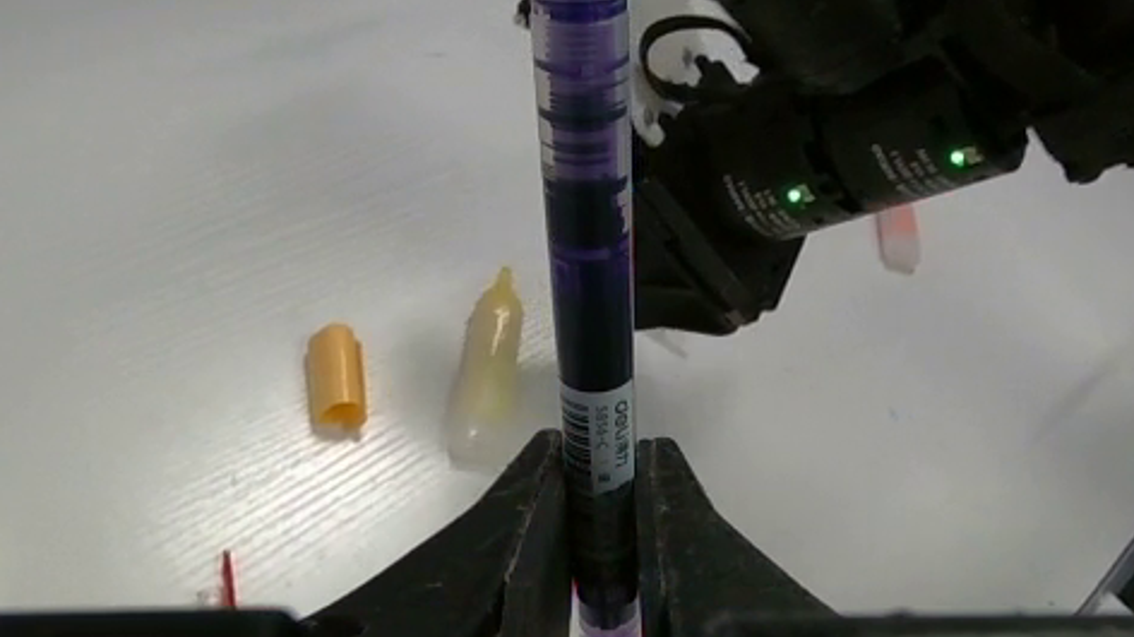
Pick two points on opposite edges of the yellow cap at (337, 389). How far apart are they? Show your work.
Actual size ≈ 4.4 cm
Edge pixels: (337, 325), (337, 426)
Apparent size = 426 - 325 = 101 px
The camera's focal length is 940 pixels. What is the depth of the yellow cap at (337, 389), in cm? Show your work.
Depth = focal length × actual size / apparent size = 940 × 4.4 / 101 = 41.0 cm
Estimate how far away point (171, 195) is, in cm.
42.7
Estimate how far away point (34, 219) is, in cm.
39.9
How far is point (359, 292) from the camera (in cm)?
43.8
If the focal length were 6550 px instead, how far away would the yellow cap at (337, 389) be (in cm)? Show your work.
Depth = focal length × actual size / apparent size = 6550 × 4.4 / 101 = 285.3 cm
